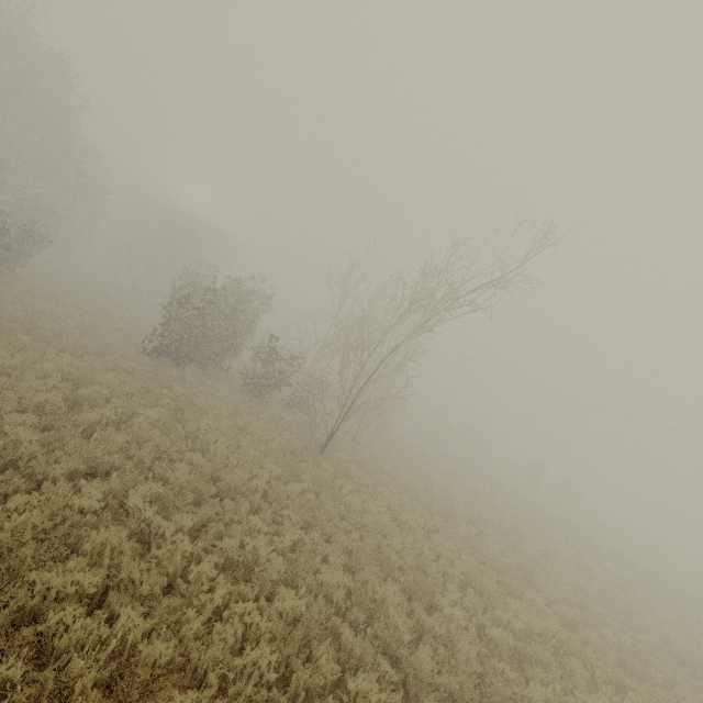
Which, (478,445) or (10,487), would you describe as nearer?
(10,487)

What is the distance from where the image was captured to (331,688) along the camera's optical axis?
17.6 feet

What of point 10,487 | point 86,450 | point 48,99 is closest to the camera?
point 10,487

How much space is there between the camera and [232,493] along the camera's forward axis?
9141 millimetres

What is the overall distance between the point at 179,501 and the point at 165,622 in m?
3.02

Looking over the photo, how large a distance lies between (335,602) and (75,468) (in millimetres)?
6016

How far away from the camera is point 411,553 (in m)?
9.96

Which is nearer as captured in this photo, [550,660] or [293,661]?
[293,661]

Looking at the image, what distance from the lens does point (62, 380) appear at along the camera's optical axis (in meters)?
11.9

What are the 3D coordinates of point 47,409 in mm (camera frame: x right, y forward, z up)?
(-7615, 8812, -1446)

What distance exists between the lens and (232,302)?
956 inches

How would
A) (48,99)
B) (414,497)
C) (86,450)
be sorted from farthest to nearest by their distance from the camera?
(48,99), (414,497), (86,450)

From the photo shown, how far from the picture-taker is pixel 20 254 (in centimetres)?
2262

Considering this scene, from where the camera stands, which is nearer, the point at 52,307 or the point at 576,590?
the point at 576,590

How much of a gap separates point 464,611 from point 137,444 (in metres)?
9.40

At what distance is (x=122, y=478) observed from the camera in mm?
7430

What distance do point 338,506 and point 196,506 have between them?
14.9 feet

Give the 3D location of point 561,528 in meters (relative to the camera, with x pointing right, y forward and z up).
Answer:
(13.82, 23.09, -11.66)

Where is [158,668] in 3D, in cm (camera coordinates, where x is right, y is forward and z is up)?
(-227, 414, -373)

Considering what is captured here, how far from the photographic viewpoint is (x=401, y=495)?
14852 millimetres
